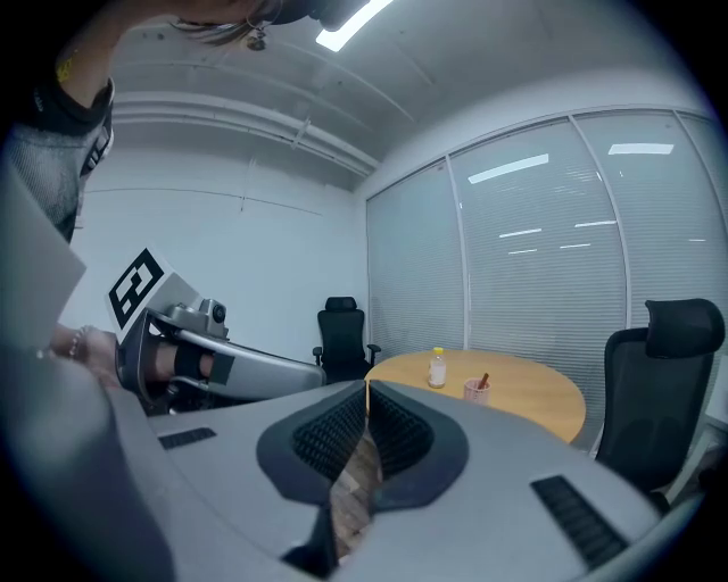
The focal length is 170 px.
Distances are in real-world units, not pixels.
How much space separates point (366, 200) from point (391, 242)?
0.75 meters

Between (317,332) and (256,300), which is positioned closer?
(256,300)

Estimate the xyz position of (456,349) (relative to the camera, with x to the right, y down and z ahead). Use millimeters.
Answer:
(720, 451, 1239)

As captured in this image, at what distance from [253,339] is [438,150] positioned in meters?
2.54

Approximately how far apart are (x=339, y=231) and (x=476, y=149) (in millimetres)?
1687

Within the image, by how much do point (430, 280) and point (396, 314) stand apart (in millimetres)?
501

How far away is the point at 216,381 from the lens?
3.33 inches

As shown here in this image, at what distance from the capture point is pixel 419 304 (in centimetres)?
152.0

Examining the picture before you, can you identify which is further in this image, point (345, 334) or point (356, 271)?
point (356, 271)

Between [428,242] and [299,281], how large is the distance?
1.35m

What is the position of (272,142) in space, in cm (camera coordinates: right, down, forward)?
(-114.9, -184.8, 155.1)

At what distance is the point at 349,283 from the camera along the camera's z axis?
2.14 metres

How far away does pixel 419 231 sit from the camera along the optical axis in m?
1.51

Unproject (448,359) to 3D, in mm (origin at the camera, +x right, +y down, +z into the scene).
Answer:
(528, 428, 996)

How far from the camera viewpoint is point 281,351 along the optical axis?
1.63m

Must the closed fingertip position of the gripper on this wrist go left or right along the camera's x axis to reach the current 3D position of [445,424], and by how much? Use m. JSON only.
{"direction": "right", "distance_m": 0.038}

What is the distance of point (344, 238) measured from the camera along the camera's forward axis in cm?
211.9

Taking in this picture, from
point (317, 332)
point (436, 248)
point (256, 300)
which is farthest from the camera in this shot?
point (317, 332)

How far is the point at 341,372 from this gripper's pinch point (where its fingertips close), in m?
1.66

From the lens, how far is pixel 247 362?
0.321 feet

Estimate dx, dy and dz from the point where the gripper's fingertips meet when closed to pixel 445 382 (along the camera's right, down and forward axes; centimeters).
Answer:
(37.3, 36.1, 59.4)

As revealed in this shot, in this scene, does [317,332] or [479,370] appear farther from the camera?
[317,332]

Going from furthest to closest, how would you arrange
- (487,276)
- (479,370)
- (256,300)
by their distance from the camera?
(256,300)
(487,276)
(479,370)

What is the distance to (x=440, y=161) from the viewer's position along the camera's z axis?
128.4 cm

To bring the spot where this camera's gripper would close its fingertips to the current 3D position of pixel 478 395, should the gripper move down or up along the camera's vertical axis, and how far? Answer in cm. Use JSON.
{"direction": "down", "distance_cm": 27.1}

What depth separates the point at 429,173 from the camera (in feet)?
4.54

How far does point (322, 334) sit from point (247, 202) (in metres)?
1.62
